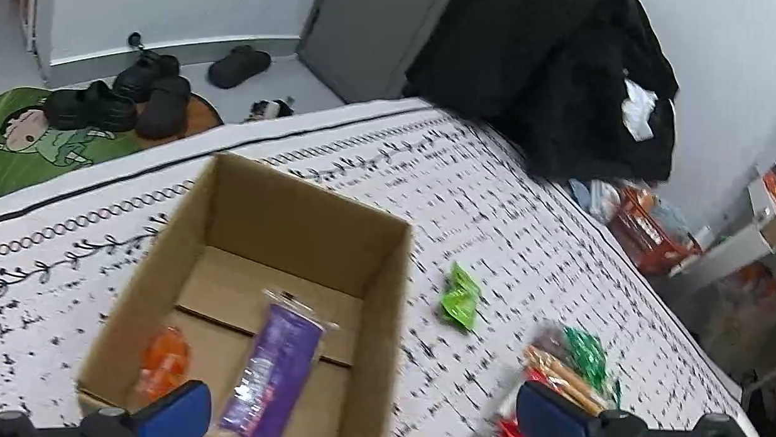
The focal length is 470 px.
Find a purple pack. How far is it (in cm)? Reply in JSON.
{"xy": [287, 342], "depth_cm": 30.0}
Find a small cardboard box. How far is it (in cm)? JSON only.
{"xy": [252, 229], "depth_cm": 34.7}
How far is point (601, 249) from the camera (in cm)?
58.3
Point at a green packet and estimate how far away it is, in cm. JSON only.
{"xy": [462, 294], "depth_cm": 41.0}
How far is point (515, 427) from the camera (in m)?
0.325
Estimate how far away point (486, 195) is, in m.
0.549
